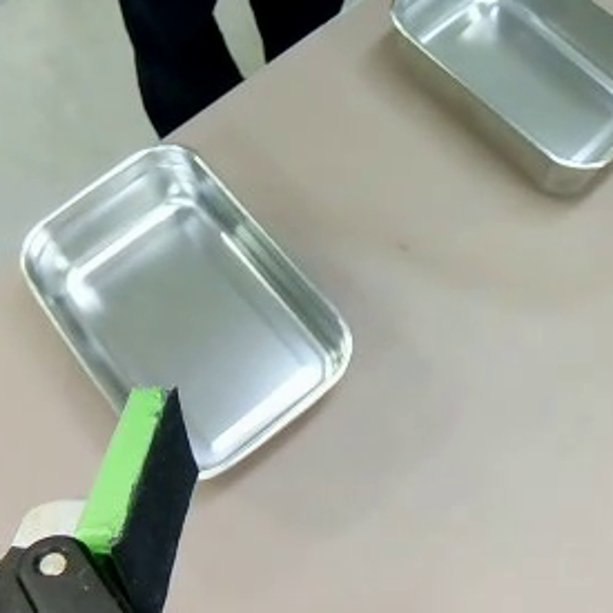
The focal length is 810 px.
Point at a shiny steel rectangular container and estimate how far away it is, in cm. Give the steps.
Location: (168, 290)
Edges: (93, 382), (268, 236)
Apparent size = √((268 - 93)² + (382 - 236)²) = 228 px
Real size ≈ 13.2 cm
Depth = focal length × real size / apparent size = 810 × 13.2 / 228 = 46.9 cm
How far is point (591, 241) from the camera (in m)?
0.518
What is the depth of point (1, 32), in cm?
175.0
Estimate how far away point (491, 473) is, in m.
0.449
